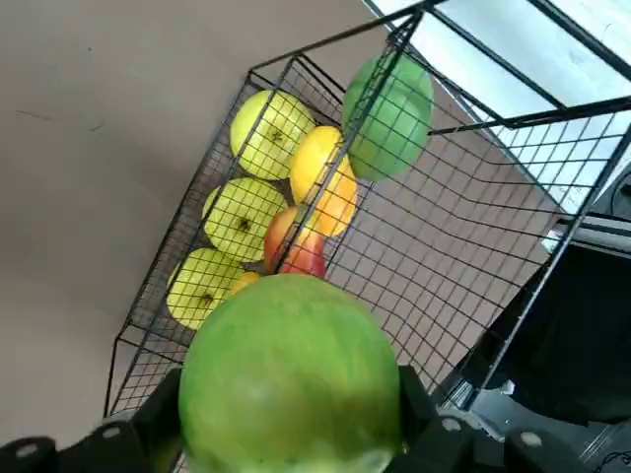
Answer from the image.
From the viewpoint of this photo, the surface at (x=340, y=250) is 60 cm away.
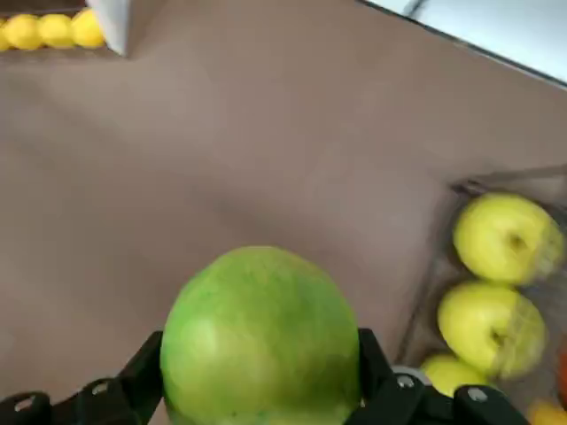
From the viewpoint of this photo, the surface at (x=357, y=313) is 54 cm away.
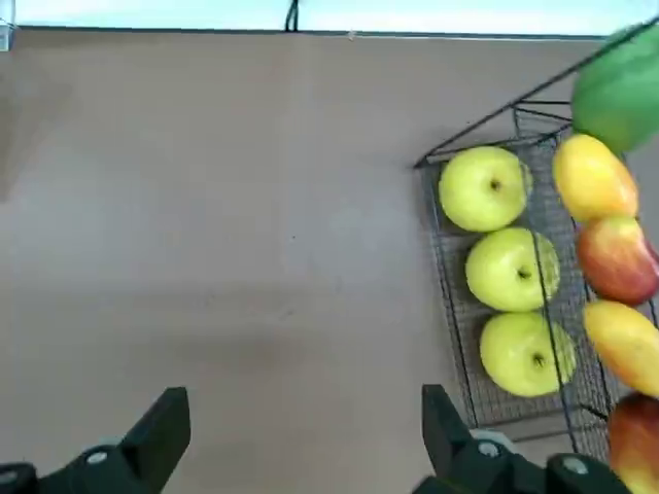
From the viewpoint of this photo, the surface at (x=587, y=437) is 56 cm away.
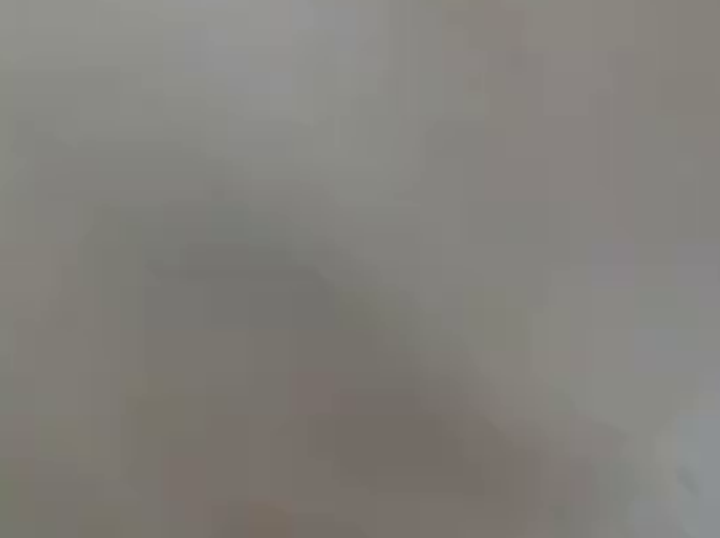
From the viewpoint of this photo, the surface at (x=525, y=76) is 55 cm away.
